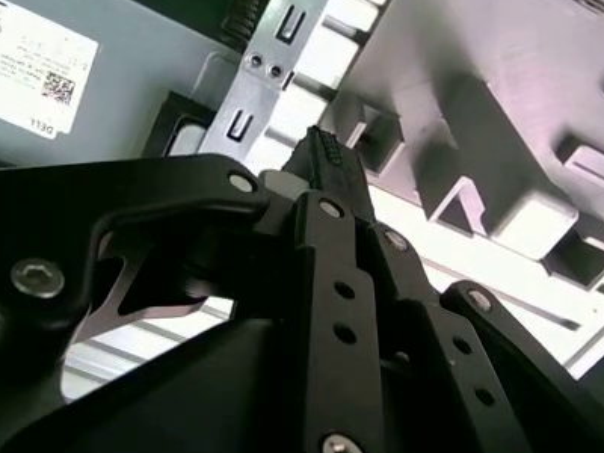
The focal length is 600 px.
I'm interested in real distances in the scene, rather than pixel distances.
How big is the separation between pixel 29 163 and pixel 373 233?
15.2 centimetres

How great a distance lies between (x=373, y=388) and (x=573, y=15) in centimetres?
32.7

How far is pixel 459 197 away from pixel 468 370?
325 mm

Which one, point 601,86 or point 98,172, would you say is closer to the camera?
point 98,172

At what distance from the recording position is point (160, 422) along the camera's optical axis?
6.7 centimetres

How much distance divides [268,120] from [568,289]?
1.128 ft

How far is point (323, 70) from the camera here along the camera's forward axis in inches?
14.22

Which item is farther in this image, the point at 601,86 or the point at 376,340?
the point at 601,86

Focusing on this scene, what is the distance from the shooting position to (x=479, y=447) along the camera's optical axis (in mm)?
75

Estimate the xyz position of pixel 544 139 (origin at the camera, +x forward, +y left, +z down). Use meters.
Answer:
(0.378, -0.152, -0.055)

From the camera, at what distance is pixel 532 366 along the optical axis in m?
0.106

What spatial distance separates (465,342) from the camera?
0.322 ft

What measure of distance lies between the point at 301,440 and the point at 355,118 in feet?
0.963

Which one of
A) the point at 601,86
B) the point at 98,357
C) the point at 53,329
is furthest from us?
the point at 98,357

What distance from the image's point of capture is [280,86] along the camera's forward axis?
189 millimetres

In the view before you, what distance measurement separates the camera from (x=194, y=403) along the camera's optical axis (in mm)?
71

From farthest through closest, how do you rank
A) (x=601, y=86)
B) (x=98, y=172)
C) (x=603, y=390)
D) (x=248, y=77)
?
(x=603, y=390) → (x=601, y=86) → (x=248, y=77) → (x=98, y=172)

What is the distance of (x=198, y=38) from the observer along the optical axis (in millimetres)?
194

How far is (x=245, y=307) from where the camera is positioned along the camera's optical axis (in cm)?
11.0

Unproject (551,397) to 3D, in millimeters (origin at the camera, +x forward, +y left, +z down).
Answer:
(101, -41, 28)

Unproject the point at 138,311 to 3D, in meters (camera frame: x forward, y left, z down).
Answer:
(0.103, 0.028, 0.015)

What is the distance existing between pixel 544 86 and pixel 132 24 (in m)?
0.262
